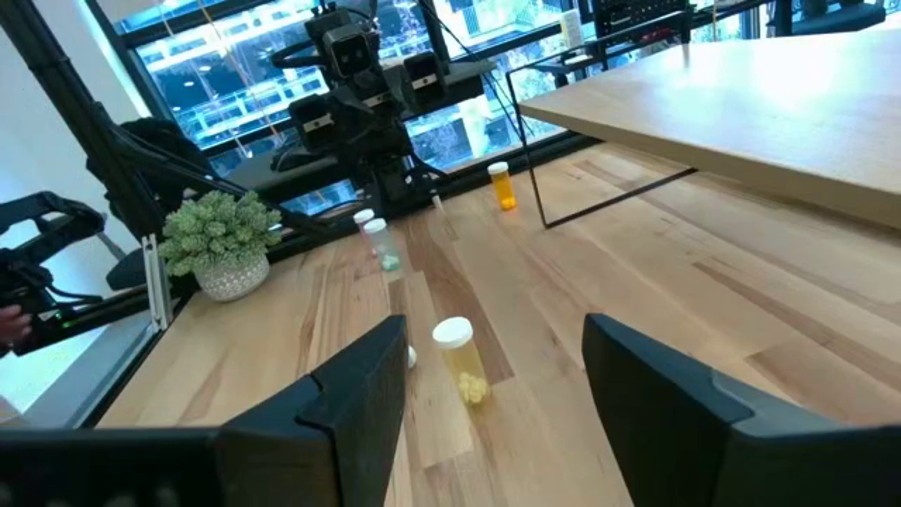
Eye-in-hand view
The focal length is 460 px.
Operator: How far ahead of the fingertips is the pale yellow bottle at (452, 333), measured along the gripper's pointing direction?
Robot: ~17.0 cm
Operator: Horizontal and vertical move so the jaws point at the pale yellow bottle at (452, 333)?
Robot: Left: 1.5 cm and down: 10.1 cm
